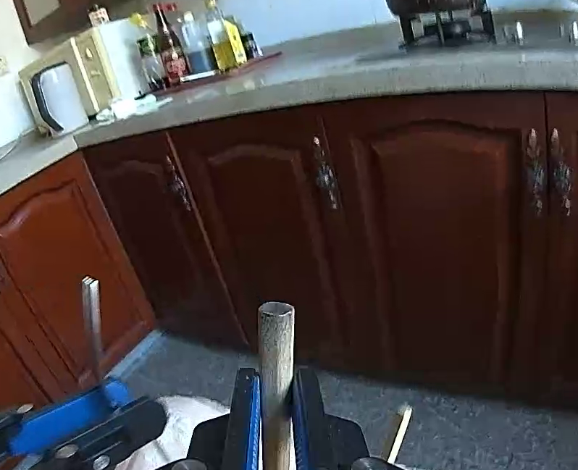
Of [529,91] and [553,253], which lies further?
[553,253]

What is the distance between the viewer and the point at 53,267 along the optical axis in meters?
1.142

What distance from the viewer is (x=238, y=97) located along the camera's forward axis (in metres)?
0.853

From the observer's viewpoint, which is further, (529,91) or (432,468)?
(432,468)

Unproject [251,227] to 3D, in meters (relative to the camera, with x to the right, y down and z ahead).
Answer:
(-0.087, -0.017, 1.039)

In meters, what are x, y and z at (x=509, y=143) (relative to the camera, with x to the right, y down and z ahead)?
(0.360, -0.155, 0.656)

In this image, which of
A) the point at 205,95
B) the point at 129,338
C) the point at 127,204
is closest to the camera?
the point at 205,95

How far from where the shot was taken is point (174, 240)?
47.49 inches

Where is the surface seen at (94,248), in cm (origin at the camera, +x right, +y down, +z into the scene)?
(-58.8, 3.5, 126.5)

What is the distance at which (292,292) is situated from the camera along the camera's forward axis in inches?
42.92

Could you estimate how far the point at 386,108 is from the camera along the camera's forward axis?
0.736 m

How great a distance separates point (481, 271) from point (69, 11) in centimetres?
152.5

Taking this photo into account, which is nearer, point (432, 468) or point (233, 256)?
point (432, 468)

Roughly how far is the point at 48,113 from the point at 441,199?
114.1 centimetres

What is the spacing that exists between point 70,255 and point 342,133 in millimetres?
865

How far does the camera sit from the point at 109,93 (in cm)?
129.5

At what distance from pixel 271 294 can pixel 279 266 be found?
0.104 meters

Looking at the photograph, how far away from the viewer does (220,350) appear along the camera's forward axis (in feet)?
4.599

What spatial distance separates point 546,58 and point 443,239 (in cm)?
38.9

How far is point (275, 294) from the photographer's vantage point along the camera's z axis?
1.117m

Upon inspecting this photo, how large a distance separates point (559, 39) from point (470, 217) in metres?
0.383

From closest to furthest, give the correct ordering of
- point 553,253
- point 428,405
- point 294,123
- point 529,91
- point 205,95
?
1. point 529,91
2. point 553,253
3. point 294,123
4. point 205,95
5. point 428,405

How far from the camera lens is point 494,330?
0.848m
